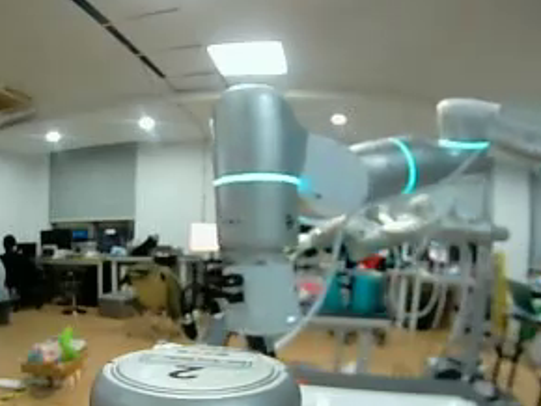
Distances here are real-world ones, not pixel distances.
Checking: how far is the spot at (362,367) from the spot at (331,205)?
~134 centimeters
Give me the direct distance from the spot at (332,81) to the spot at (232,228).
~366 centimeters
What's the range from the camera to the spot at (362,367)?
~160 centimeters
